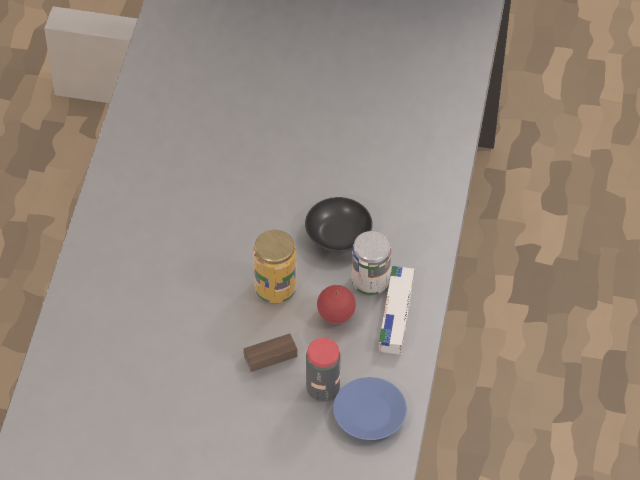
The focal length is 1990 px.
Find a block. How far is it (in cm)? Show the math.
Location: (270, 352)
Opposite edges: (246, 360), (294, 344)
Size in pixels = √((294 - 246)² + (360 - 344)²) = 51 px
Physical size ≈ 10.4 cm
Distance from the camera = focal length × physical size / size in pixels = 1990 × 10.4 / 51 = 405.8 cm
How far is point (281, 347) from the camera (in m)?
4.120
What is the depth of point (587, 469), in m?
4.780
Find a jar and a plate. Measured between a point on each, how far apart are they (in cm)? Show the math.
Jar: pixel (274, 266), depth ≈ 411.4 cm
Plate: pixel (370, 408), depth ≈ 406.5 cm
Gap in the image plane ≈ 35.0 cm
Depth gap = 411.4 - 406.5 = 4.9 cm
Distance = √(gap in the image plane² + depth gap²) = √(35.0² + 4.9²) = 35.3 cm
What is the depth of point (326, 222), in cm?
434.7
